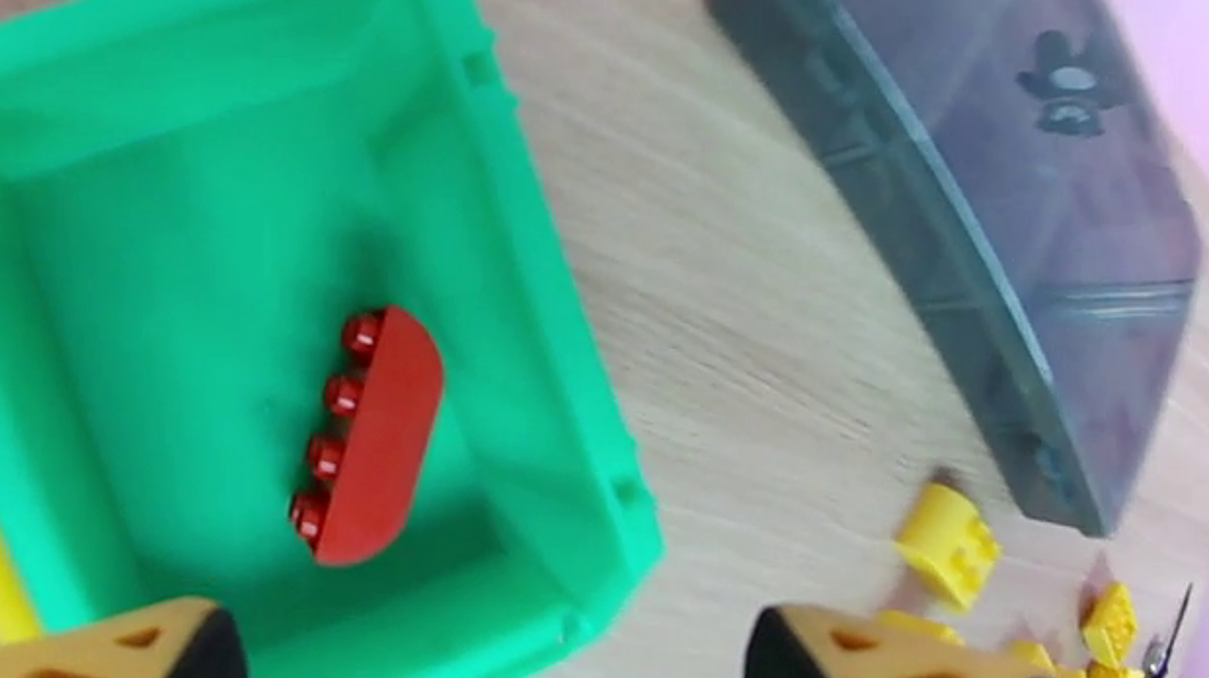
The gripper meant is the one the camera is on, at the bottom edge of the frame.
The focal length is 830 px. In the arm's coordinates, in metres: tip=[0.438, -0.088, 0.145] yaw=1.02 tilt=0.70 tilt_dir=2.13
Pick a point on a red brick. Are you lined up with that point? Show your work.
Red brick: at (373, 435)
Spot straight below the gripper: (345, 505)
Gap right in the image ≈ 0.007 m
Gap up in the image ≈ 0.016 m
Image right, in the arm's axes = (cos(yaw), sin(yaw)) = (cos(1.02), sin(1.02)) = (0.523, 0.852)
Image up, in the arm's axes = (-sin(yaw), cos(yaw)) = (-0.852, 0.523)
Move = gap right · image right + gap up · image up = 0.007 · (0.523, 0.852) + 0.016 · (-0.852, 0.523) = (-0.010, 0.014) m
New position = tip + move = (0.438, -0.088) + (-0.010, 0.014) = (0.428, -0.074) m
Distance to move = √((-0.010)² + 0.014²) = 0.017 m
Lined up (within 0.02 m)? 0.017 < 0.02, so yes
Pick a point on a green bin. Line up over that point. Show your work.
Green bin: at (190, 2)
Spot straight below the gripper: (345, 505)
Gap right in the image ≈ -0.040 m
Gap up in the image ≈ 0.098 m
Image right, in the arm's axes = (cos(yaw), sin(yaw)) = (cos(1.02), sin(1.02)) = (0.523, 0.852)
Image up, in the arm's axes = (-sin(yaw), cos(yaw)) = (-0.852, 0.523)
Move = gap right · image right + gap up · image up = -0.040 · (0.523, 0.852) + 0.098 · (-0.852, 0.523) = (-0.104, 0.017) m
New position = tip + move = (0.438, -0.088) + (-0.104, 0.017) = (0.334, -0.071) m
Distance to move = √((-0.104)² + 0.017²) = 0.105 m
Lined up before moving (within 0.02 m)? 0.105 ≥ 0.02, so no
